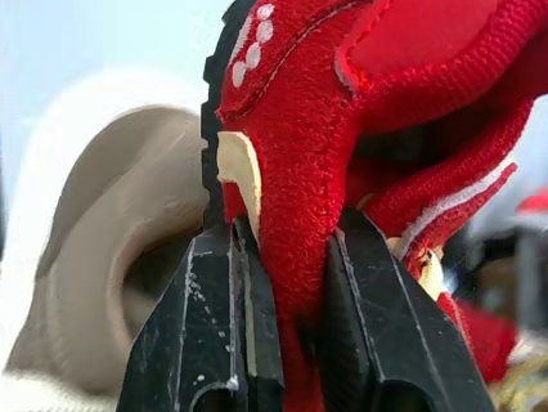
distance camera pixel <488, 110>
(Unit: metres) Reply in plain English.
The depth of pixel <488, 110> is 0.08 metres.
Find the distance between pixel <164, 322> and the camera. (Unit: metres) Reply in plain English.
The camera is separated from pixel <164, 322> by 0.06 metres.
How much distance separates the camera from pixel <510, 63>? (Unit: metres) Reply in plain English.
In this image, the depth of pixel <510, 63> is roughly 0.07 metres.
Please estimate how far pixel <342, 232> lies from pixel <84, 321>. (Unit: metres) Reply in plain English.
Going straight from pixel <342, 232> to pixel <84, 321> covers 0.10 metres.
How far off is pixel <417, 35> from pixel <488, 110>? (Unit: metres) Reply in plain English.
distance from pixel <488, 110> to pixel <417, 35> is roughly 0.02 metres
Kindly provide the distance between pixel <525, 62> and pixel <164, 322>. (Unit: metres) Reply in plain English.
The distance from pixel <525, 62> to pixel <164, 322> is 0.06 metres.
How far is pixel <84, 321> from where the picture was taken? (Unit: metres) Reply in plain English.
The estimated depth of pixel <84, 321> from the camera is 0.15 metres.
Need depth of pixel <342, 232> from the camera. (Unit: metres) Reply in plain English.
Looking through the camera, pixel <342, 232> is about 0.07 metres away.
